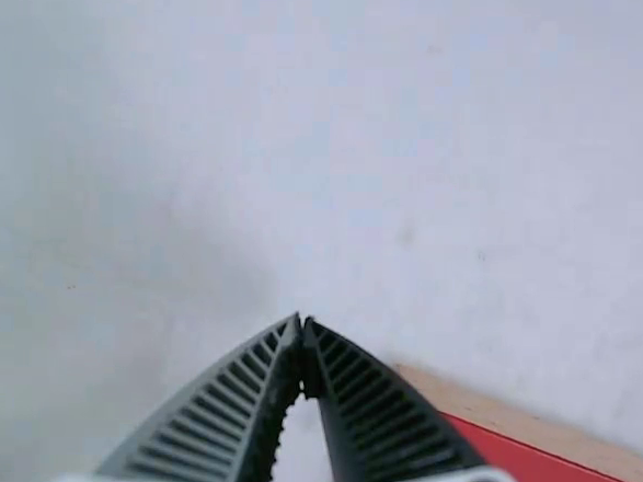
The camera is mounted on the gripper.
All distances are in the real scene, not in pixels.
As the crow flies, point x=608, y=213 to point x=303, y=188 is 4.6 inches.
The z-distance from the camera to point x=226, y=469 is 3.1 inches.
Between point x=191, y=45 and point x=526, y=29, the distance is 5.2 inches.
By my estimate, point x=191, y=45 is 7.4 inches from the camera.
